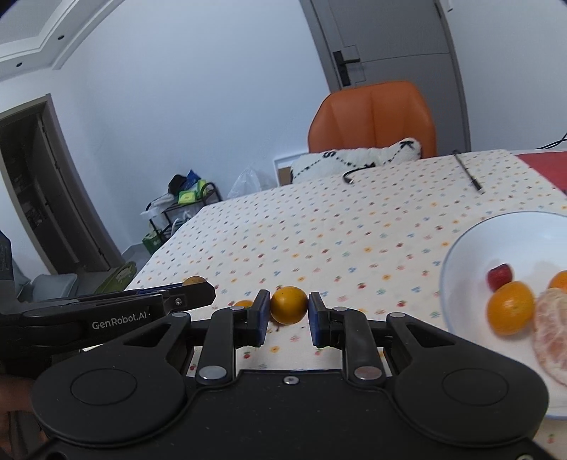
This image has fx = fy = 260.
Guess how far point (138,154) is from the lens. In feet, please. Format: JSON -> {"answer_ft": 6.3}
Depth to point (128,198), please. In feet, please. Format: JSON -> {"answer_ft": 7.2}
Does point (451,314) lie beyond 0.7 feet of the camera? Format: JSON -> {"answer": false}
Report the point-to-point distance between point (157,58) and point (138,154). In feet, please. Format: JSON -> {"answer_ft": 2.7}
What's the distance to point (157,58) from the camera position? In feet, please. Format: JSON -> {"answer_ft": 4.8}
